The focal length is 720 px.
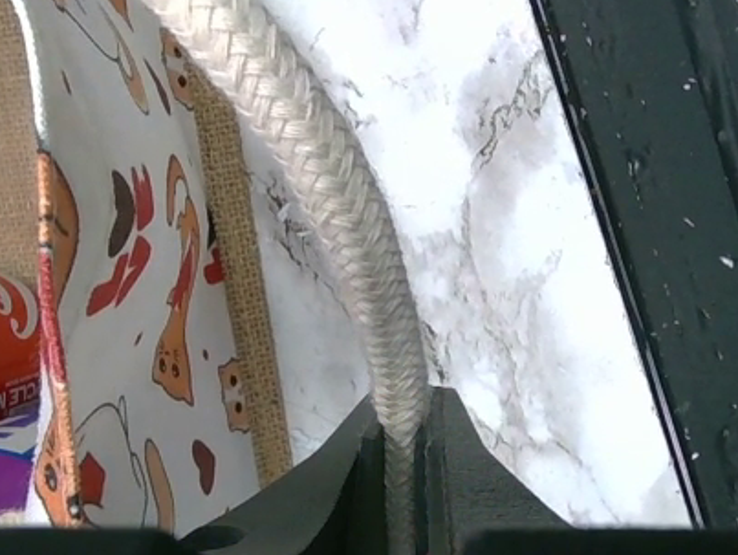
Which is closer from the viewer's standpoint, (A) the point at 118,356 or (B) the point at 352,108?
(A) the point at 118,356

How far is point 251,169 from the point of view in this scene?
0.249m

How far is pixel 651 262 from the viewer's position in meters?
0.235

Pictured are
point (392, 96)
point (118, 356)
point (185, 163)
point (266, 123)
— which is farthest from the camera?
point (392, 96)

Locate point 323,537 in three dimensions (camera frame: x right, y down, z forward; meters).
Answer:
(-0.005, 0.027, 0.075)

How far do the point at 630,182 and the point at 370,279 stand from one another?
16.5 cm

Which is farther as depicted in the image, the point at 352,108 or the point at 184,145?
the point at 352,108

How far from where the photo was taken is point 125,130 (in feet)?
0.534

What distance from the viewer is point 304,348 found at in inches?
9.85

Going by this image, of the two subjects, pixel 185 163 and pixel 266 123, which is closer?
pixel 266 123

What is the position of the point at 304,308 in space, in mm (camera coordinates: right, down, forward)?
(-21, 11, 249)

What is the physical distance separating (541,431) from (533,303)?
0.045 metres

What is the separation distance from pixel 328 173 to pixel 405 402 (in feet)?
0.135

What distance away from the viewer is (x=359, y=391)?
9.77 inches

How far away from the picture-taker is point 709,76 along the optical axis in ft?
0.752

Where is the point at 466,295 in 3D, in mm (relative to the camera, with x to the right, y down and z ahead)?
(33, 6, 242)

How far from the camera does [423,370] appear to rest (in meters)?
0.112

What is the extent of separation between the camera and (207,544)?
7.2 centimetres

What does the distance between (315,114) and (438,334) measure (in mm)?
166

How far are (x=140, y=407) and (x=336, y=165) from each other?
0.108 metres

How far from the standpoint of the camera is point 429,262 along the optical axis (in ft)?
0.797

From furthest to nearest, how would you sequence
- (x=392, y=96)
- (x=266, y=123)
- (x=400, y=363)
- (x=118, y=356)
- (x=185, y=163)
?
(x=392, y=96) → (x=185, y=163) → (x=118, y=356) → (x=400, y=363) → (x=266, y=123)

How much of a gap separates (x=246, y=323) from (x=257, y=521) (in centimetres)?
17.3
